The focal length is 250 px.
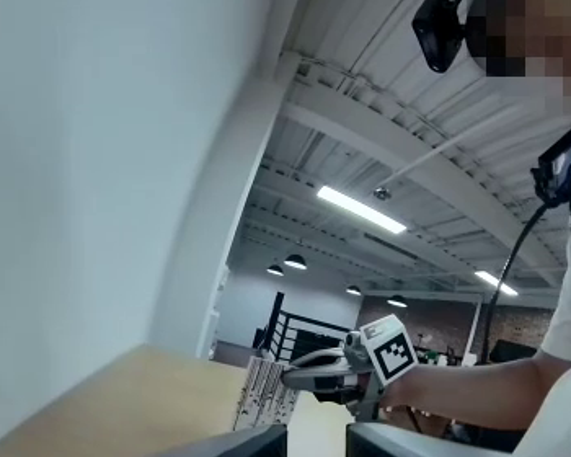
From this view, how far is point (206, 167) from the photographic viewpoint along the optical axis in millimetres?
1445

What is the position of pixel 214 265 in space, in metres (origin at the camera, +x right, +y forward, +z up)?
(-0.404, 1.376, -0.198)

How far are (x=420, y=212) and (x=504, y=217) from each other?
1097 mm

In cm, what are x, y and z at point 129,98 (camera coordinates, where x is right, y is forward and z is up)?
(-34.5, 51.1, 30.7)

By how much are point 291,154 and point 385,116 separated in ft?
4.236

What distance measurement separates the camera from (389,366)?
28.6 cm

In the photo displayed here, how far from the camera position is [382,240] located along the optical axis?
157.44 inches

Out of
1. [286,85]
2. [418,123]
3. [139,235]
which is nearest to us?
[139,235]

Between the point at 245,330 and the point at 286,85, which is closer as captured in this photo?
the point at 286,85

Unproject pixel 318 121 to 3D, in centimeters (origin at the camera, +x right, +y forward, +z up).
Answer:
(26.3, 205.8, 89.5)

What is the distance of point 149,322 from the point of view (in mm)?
1027

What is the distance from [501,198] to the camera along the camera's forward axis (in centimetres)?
231.4

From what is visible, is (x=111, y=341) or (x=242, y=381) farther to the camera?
(x=242, y=381)

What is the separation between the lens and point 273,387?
312 millimetres

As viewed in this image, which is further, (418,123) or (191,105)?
(418,123)

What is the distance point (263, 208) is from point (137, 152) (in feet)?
11.938

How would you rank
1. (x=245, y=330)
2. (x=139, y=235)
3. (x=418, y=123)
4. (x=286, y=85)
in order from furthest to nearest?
(x=245, y=330)
(x=418, y=123)
(x=286, y=85)
(x=139, y=235)

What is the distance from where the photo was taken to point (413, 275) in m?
3.983

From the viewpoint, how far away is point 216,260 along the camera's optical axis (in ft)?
4.538

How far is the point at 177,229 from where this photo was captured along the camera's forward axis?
1.215 meters

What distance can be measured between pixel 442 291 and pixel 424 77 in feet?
11.911

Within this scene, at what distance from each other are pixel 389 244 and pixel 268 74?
326.3 centimetres

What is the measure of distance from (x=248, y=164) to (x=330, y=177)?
6.377ft
